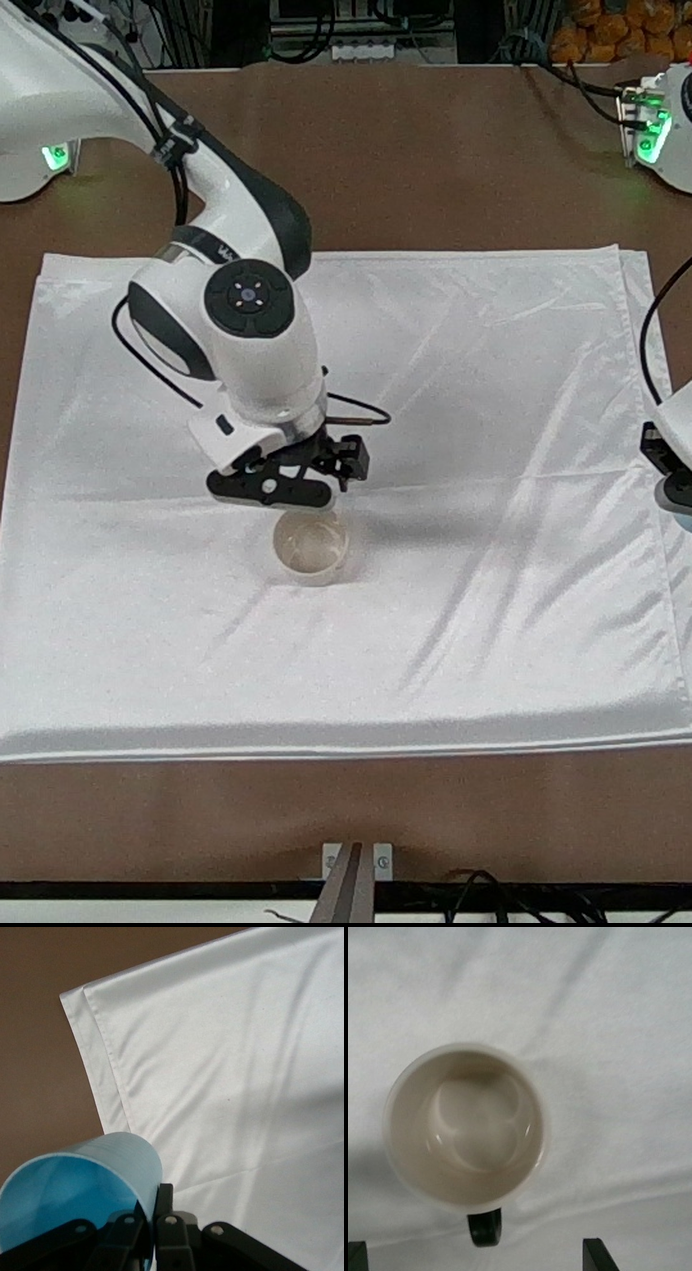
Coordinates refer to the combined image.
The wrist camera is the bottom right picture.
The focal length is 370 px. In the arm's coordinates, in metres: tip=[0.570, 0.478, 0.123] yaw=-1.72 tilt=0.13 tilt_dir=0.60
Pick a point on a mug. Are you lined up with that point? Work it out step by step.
Mug: pixel (464, 1129)
Going straight down, the gripper lands at: (500, 1184)
Offset right in the image ≈ -0.026 m
Offset up in the image ≈ 0.045 m
Image right, in the arm's axes = (cos(yaw), sin(yaw)) = (cos(-1.72), sin(-1.72)) = (-0.149, -0.989)
Image up, in the arm's axes = (-sin(yaw), cos(yaw)) = (0.989, -0.149)
Move = offset right × image right + offset up × image up = -0.026 × (-0.149, -0.989) + 0.045 × (0.989, -0.149) = (0.048, 0.019) m
Target = tip + move = (0.570, 0.478) + (0.048, 0.019) = (0.618, 0.497) m
Length of the move = √(0.048² + 0.019²) = 0.052 m
Lined up (within 0.02 m)? 0.052 ≥ 0.02, so no
